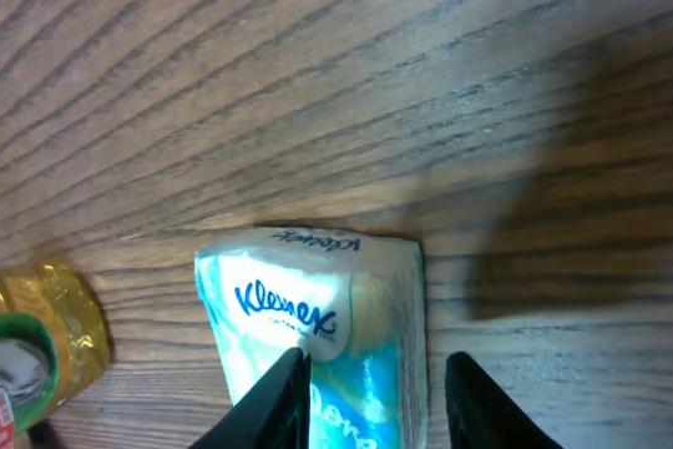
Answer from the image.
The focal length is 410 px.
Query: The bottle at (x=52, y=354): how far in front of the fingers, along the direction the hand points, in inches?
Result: Around 1.6 inches.
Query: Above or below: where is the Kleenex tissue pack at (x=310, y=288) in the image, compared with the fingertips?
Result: Above.
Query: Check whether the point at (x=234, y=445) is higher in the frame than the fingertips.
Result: No.
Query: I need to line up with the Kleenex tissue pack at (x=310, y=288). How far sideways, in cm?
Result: 1.7 centimeters to the left.
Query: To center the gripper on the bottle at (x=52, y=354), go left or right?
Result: Left.
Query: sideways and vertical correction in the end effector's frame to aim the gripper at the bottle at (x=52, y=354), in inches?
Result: 4.9 inches to the left, then 1.3 inches down.
